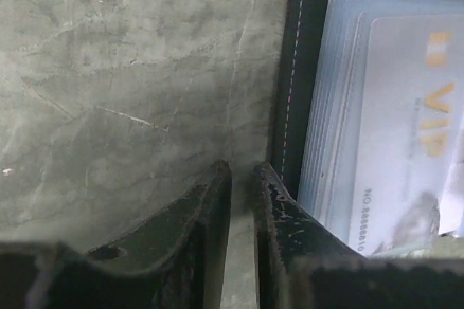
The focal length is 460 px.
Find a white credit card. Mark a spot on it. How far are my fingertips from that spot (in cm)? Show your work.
Where the fingertips would meet: pixel (240, 167), depth ≈ 14.9 cm
White credit card: pixel (430, 52), depth ≈ 14.8 cm
Forward = object depth − fingertip depth = 14.8 − 14.9 = -0.1 cm
Right of the fingertips ≈ 6.2 cm
Down from the fingertips ≈ -3.7 cm
Total distance = √(forward² + right² + down²) = √((-0.1)² + 6.2² + (-3.7)²) = 7.2 cm
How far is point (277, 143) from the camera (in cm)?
15.0
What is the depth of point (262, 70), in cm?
14.5
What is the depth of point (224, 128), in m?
0.15
